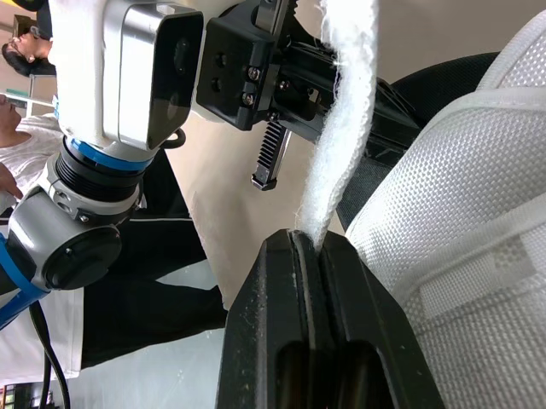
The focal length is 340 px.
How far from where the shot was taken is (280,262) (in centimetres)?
7.0

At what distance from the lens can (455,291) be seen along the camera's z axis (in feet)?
0.264

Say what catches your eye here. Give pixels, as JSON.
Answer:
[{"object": "fuzzy white strap", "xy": [345, 129]}]

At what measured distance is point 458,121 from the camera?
0.096m

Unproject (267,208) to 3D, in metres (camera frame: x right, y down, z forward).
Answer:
(-0.003, 0.000, 0.238)

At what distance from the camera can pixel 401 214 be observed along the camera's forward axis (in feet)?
0.337

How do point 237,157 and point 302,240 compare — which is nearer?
point 302,240

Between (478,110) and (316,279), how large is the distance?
0.226ft

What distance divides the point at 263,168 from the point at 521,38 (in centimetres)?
11.9

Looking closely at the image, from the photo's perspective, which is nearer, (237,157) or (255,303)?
(255,303)

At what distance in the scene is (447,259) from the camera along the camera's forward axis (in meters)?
0.086

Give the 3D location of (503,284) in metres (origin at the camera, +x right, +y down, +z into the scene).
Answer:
(0.051, 0.017, 0.073)

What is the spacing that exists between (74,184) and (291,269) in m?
0.197

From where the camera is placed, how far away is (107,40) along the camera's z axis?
0.308ft

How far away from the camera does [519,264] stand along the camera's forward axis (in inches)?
2.85

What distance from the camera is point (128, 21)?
9.1cm
